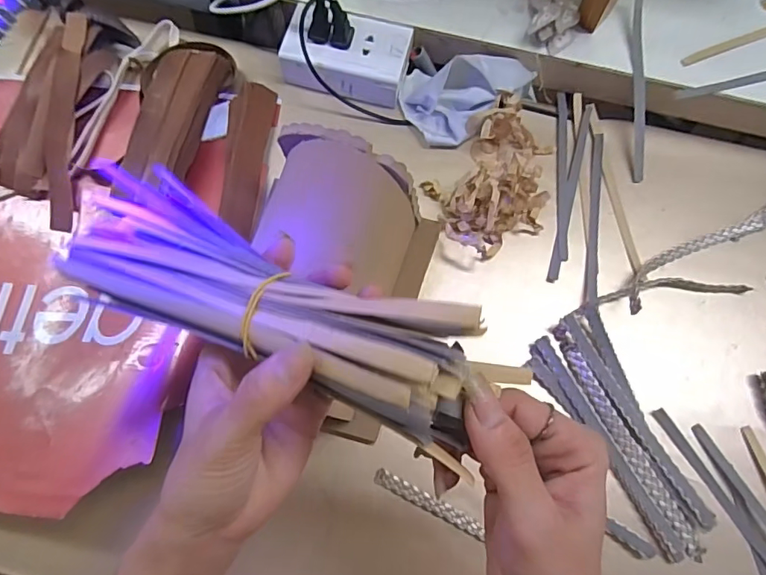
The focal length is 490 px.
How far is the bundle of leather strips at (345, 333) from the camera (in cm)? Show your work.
Endpoints: (94, 163), (530, 381)
Physical size ~ 21.9 cm
Apparent size = sqrt((530 - 94)**2 + (381 - 163)**2) = 487 px
Distance from the camera = focal length * physical size / apparent size = 490 * 21.9 / 487 = 22.0 cm
